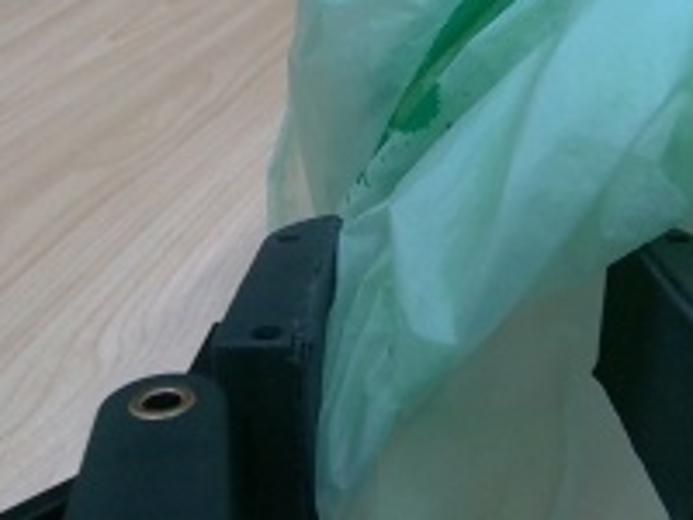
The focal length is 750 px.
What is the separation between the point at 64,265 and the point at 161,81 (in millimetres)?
112

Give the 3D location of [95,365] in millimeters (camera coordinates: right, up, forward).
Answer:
(-83, -35, 258)

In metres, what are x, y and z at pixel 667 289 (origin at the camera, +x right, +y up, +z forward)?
(0.037, -0.003, 0.084)

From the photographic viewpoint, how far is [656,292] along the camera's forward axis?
0.085 metres

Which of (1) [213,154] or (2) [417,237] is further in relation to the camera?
(1) [213,154]

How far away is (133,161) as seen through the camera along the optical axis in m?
0.323

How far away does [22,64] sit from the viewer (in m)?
0.372

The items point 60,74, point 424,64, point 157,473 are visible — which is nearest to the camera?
point 157,473

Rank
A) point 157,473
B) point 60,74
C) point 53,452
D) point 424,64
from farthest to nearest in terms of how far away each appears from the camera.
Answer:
point 60,74 → point 53,452 → point 424,64 → point 157,473

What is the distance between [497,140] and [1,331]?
23.1 centimetres

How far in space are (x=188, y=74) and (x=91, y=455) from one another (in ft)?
1.032

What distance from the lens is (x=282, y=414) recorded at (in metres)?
0.080

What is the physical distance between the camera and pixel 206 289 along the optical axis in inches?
10.86

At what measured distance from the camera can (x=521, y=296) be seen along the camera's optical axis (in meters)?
0.084

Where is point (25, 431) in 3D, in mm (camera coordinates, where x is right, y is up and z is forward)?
(-99, -54, 243)

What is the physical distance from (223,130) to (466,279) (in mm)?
264

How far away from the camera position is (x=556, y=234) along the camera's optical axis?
8.3cm

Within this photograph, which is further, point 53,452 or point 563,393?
point 53,452

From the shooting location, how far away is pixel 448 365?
8.4cm

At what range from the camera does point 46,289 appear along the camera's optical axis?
0.921 feet

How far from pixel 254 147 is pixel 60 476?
0.152 meters

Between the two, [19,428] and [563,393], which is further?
[19,428]

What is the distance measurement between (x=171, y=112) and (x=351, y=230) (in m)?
0.261
